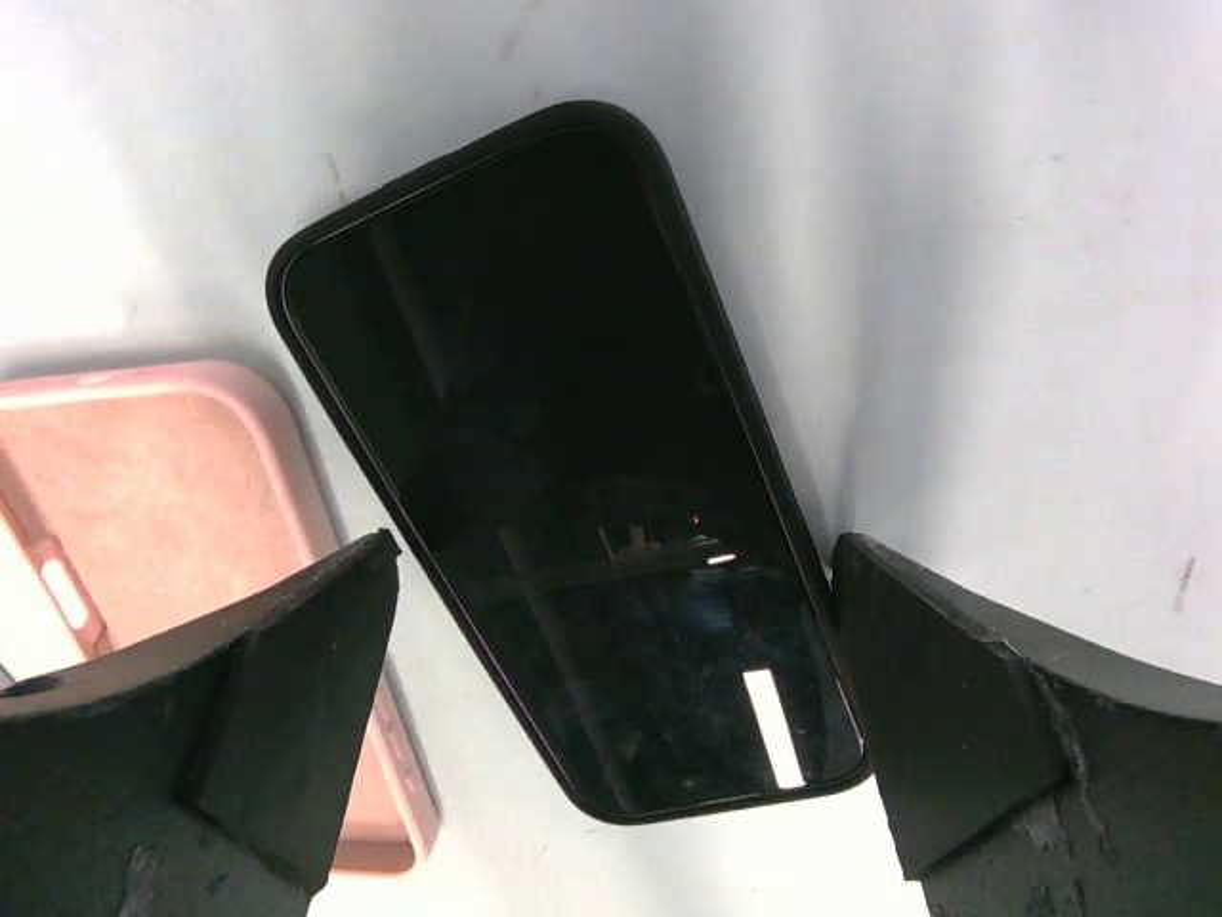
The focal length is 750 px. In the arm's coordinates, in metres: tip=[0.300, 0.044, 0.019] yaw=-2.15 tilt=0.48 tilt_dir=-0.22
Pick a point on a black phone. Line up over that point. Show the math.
Black phone: pixel (573, 459)
Going straight down, the gripper lands at: (613, 548)
Gap right in the picture ≈ -0.008 m
Gap up in the picture ≈ 0.019 m
Picture right, in the arm's axes = (cos(yaw), sin(yaw)) = (cos(-2.15), sin(-2.15)) = (-0.547, -0.837)
Picture up, in the arm's axes = (-sin(yaw), cos(yaw)) = (0.837, -0.547)
Move = gap right * picture right + gap up * picture up = -0.008 * (-0.547, -0.837) + 0.019 * (0.837, -0.547) = (0.020, -0.004) m
New position = tip + move = (0.300, 0.044) + (0.020, -0.004) = (0.320, 0.040) m
Length of the move = sqrt(0.020^2 + (-0.004)^2) = 0.02040 m
Lined up already (within 0.02 m)? 0.02040 >= 0.02, so no
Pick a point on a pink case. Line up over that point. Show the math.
Pink case: pixel (172, 516)
Going straight down, the gripper lands at: (613, 548)
Gap right in the picture ≈ -0.105 m
Gap up in the picture ≈ -0.004 m
Picture right, in the arm's axes = (cos(yaw), sin(yaw)) = (cos(-2.15), sin(-2.15)) = (-0.547, -0.837)
Picture up, in the arm's axes = (-sin(yaw), cos(yaw)) = (0.837, -0.547)
Move = gap right * picture right + gap up * picture up = -0.105 * (-0.547, -0.837) + (-0.004) * (0.837, -0.547) = (0.054, 0.090) m
New position = tip + move = (0.300, 0.044) + (0.054, 0.090) = (0.354, 0.134) m
Length of the move = sqrt(0.054^2 + 0.090^2) = 0.105 m
Lined up already (within 0.02 m)? 0.105 >= 0.02, so no
